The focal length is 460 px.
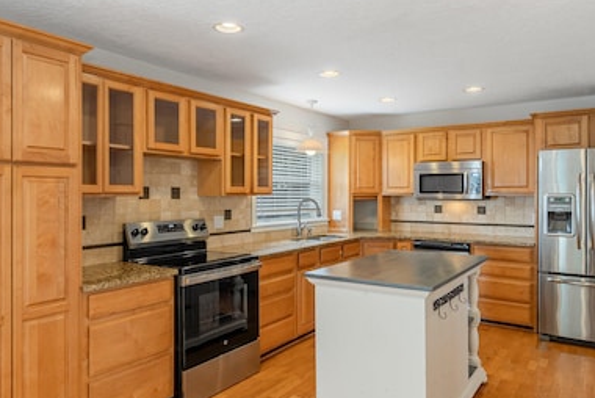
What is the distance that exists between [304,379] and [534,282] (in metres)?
2.59

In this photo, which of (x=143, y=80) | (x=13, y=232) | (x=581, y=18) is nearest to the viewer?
(x=13, y=232)

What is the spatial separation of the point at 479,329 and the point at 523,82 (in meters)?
2.45

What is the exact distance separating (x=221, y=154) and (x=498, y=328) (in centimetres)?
331

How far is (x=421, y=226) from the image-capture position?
5.79 metres

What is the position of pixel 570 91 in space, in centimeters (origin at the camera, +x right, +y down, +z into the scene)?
(270, -106, 453)

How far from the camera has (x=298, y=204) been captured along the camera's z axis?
5353 mm

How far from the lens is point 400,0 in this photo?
2417mm

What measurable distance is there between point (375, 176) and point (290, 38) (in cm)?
301

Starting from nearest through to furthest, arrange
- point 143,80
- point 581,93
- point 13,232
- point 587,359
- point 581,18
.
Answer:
point 13,232, point 581,18, point 143,80, point 587,359, point 581,93

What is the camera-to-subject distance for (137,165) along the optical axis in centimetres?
311

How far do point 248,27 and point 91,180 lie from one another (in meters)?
1.37

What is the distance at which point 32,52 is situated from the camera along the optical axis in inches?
89.6

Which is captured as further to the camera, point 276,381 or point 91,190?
point 276,381

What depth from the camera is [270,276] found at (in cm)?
389

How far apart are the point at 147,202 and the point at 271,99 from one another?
194 centimetres

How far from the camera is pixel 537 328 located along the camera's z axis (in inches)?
172

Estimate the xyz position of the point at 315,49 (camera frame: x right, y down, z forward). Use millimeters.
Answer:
(128, -1058, 3228)

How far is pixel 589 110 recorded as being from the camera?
4229 millimetres

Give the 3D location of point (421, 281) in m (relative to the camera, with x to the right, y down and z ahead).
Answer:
(0.67, 0.44, 2.47)

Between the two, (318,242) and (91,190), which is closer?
(91,190)

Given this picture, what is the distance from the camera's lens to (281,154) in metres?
5.10
